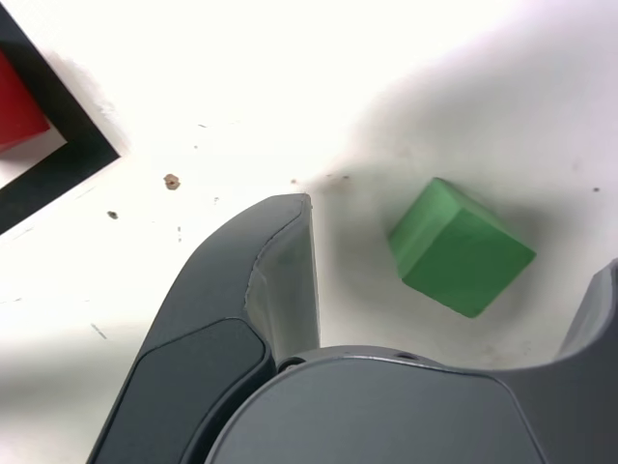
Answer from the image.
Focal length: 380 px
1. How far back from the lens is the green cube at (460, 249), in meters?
0.148 meters
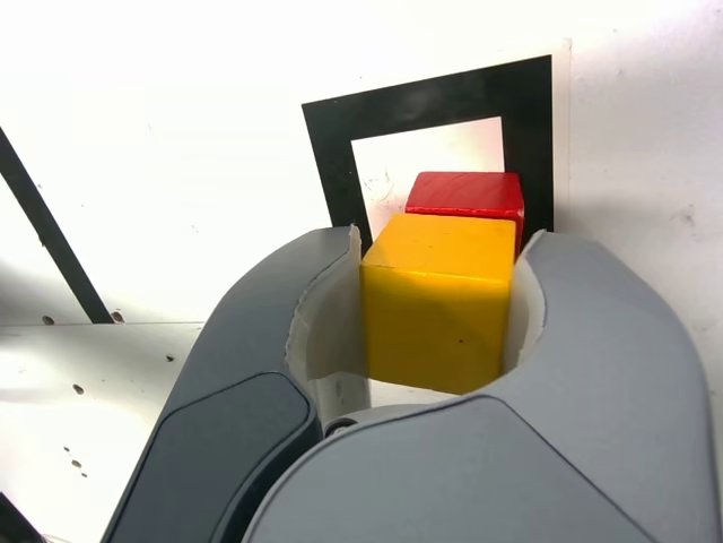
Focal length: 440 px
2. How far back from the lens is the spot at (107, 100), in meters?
0.208 meters
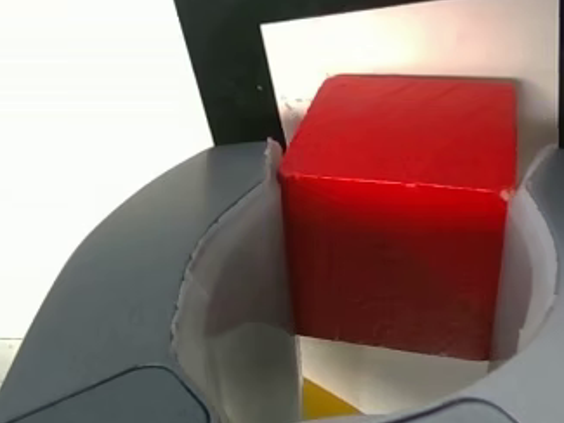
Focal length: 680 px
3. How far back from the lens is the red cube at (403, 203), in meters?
0.116 meters
